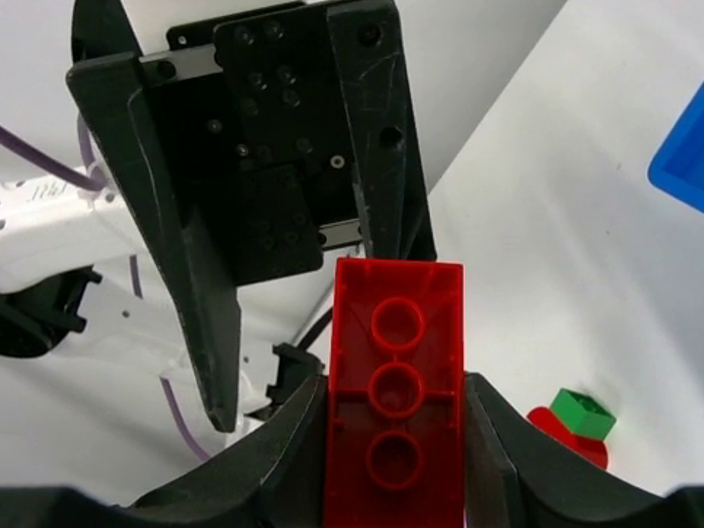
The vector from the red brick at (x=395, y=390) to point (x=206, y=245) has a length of 11 centimetres.
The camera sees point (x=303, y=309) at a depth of 103 centimetres.
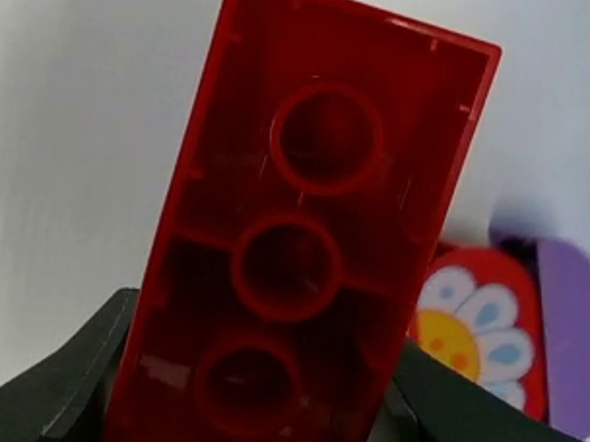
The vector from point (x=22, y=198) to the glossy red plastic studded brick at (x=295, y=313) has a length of 15 centimetres.
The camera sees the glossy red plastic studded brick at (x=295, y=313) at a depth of 9 centimetres.
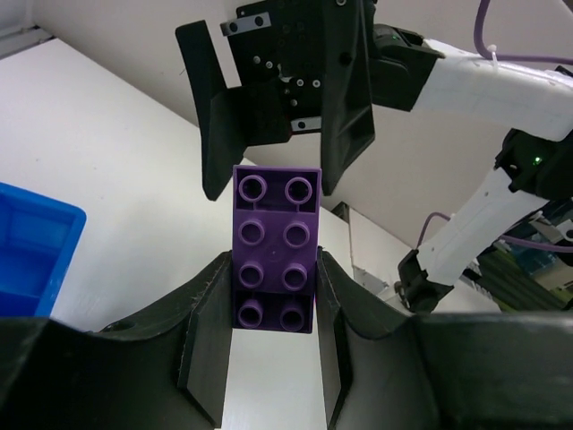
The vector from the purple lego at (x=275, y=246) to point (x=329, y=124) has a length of 11 centimetres.
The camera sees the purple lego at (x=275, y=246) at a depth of 13 centimetres.
